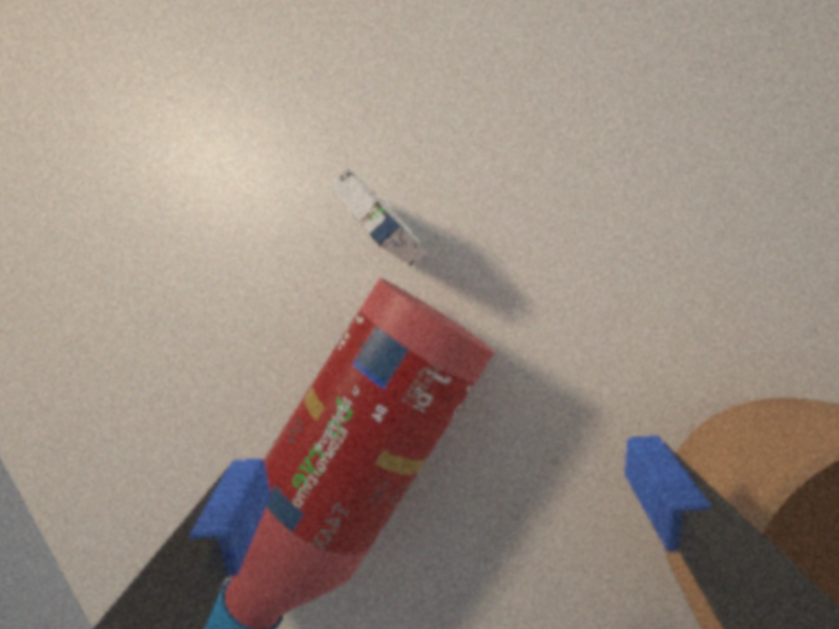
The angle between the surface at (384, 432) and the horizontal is 27 deg.
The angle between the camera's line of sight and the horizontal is 75 deg.
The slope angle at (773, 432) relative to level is 89 deg.
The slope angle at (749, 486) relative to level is 89 deg.
